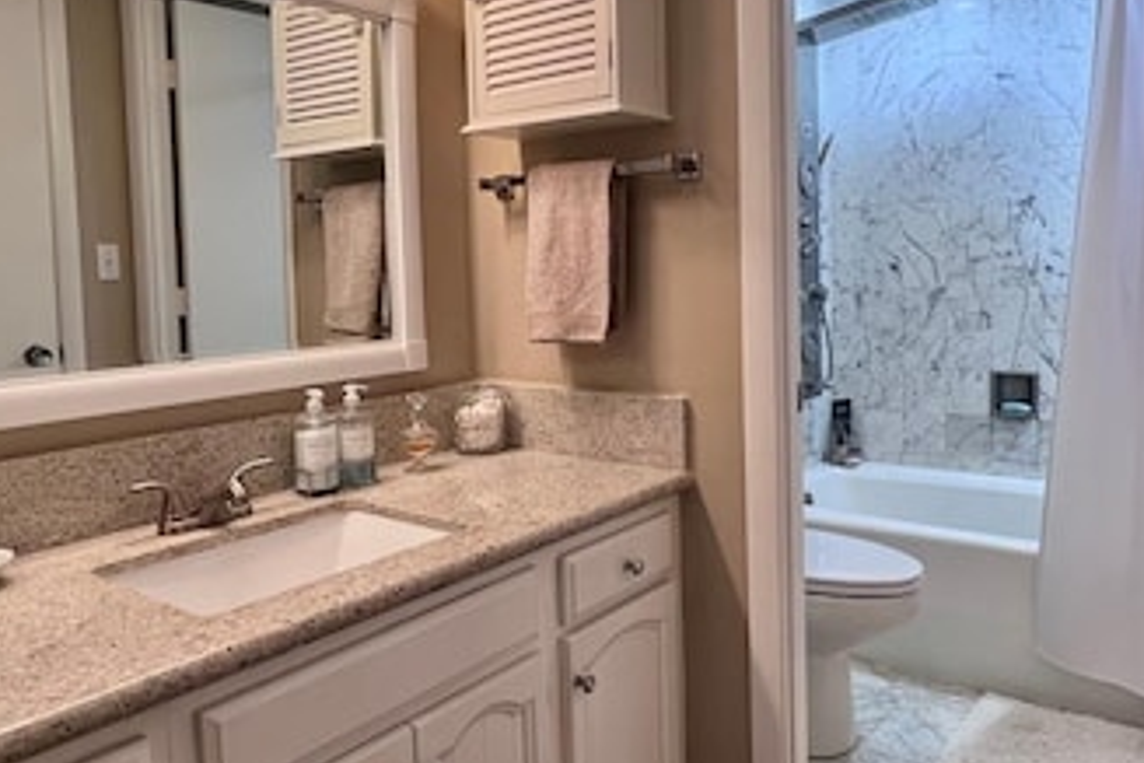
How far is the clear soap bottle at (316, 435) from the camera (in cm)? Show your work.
Opposite edges: (315, 387), (317, 496)
Actual size ≈ 19.7 cm
Size in pixels = sqrt((317 - 315)^2 + (496 - 387)^2) = 109 px
Focal length ≈ 900 px
Distance from the camera = focal length * actual size / size in pixels = 900 * 19.7 / 109 = 162.7 cm
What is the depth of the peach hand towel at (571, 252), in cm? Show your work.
Opposite edges: (571, 162), (569, 345)
Actual size ≈ 36.8 cm
Size in pixels = sqrt((571 - 569)^2 + (345 - 162)^2) = 183 px
Distance from the camera = focal length * actual size / size in pixels = 900 * 36.8 / 183 = 181.0 cm
